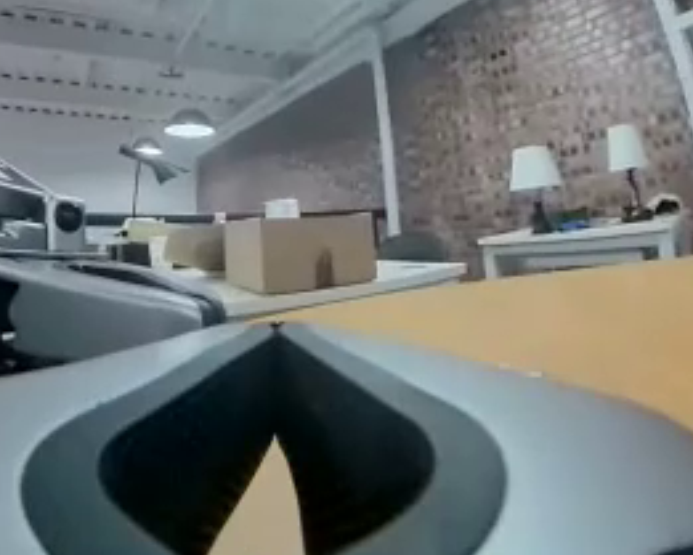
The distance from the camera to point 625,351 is 34 centimetres.
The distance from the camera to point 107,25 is 295 centimetres.
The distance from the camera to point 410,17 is 267 centimetres.
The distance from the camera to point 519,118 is 224 centimetres.
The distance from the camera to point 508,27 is 211 centimetres.
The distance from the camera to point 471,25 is 230 centimetres.
